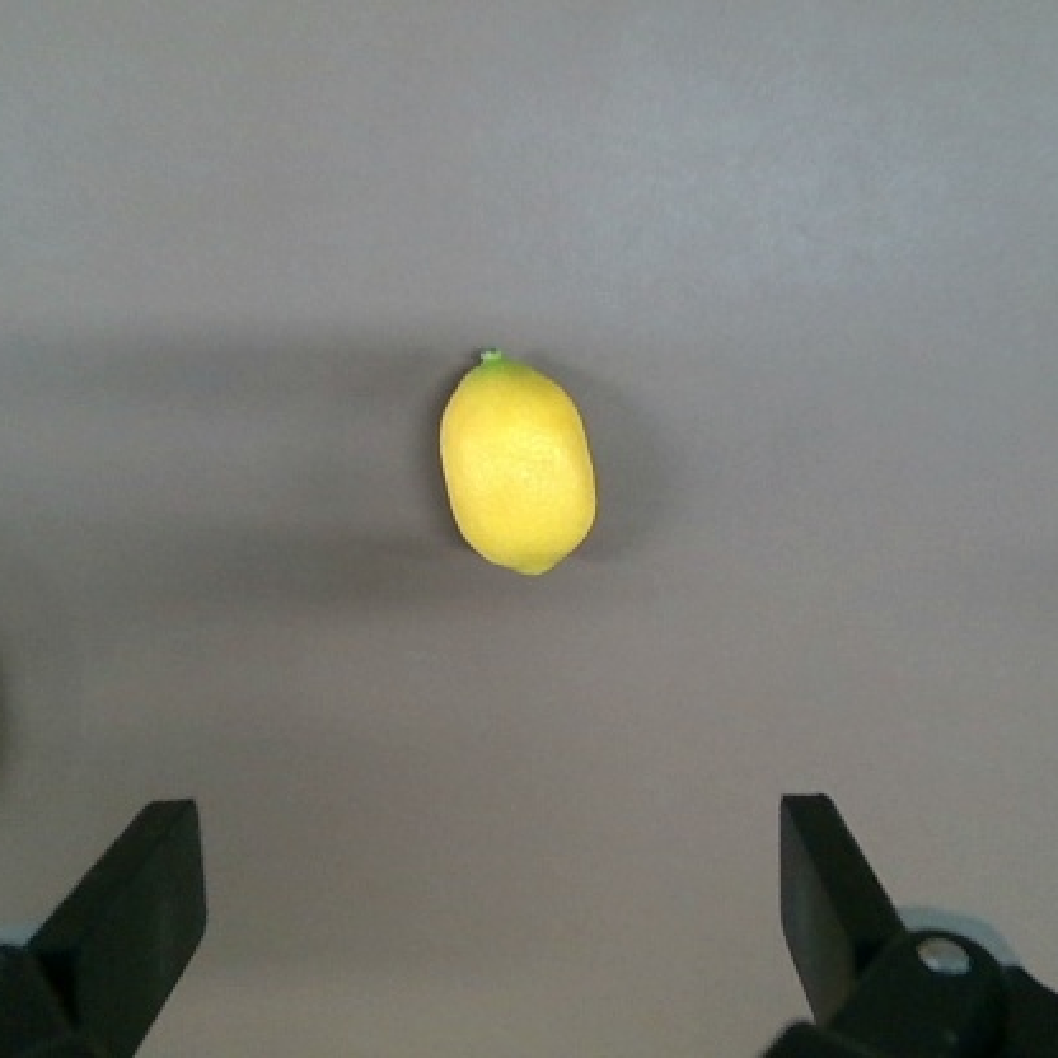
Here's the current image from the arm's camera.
(1) Ignore everything else; how wide is the lemon? Use a full sentence.
Solution: From the image, the width of the lemon is estimated at 0.059 metres.
(2) Where along the depth axis is the lemon, counting from the camera? Use a full sentence.
Solution: In this image, the depth of the lemon is roughly 0.382 metres.
(3) Figure out the length of the lemon. Use a full sentence.
Solution: In real life, the lemon is about 0.091 metres long.
